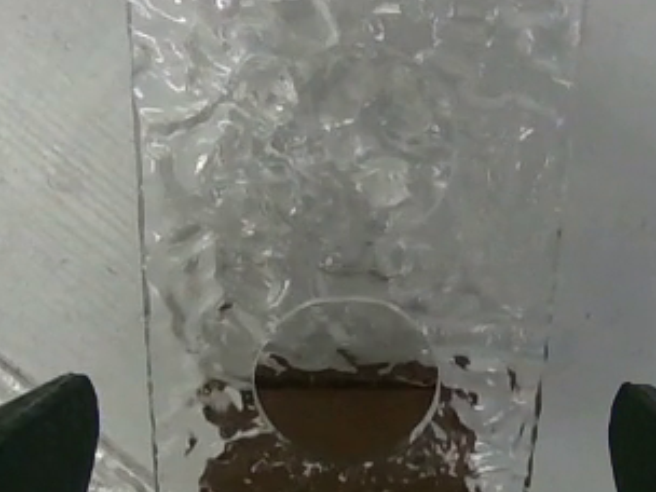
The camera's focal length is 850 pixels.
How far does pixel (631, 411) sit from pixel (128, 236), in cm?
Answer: 13.6 centimetres
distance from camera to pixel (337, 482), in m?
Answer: 0.165 metres
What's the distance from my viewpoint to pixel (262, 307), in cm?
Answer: 15.4 centimetres
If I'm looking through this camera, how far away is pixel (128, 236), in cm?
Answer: 22.2 centimetres
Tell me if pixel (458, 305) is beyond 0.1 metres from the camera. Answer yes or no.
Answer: Yes
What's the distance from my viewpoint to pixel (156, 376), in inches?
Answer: 6.3 inches
